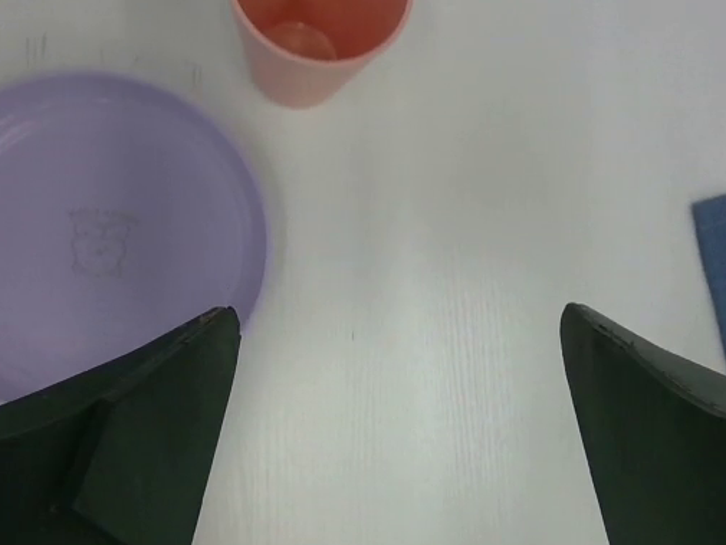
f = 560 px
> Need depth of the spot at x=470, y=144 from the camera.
39.6 centimetres
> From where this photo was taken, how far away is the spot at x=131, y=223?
35.2 centimetres
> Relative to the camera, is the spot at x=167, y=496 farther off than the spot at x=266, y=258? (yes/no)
No
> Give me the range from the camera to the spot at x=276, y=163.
37.0 centimetres
